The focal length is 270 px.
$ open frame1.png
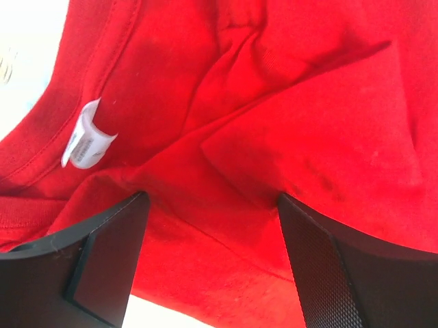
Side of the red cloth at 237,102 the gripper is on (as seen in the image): left
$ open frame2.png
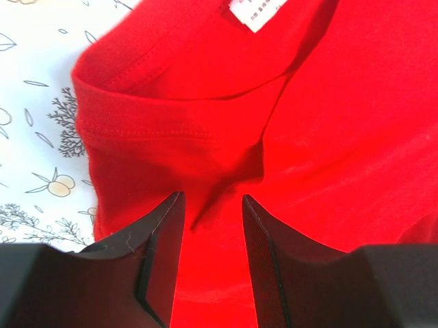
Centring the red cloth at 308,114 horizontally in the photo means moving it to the left.
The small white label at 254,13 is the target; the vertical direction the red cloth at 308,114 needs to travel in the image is up.
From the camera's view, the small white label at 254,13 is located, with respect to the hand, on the right.
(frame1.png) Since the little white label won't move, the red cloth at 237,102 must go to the left in the image to meet it.
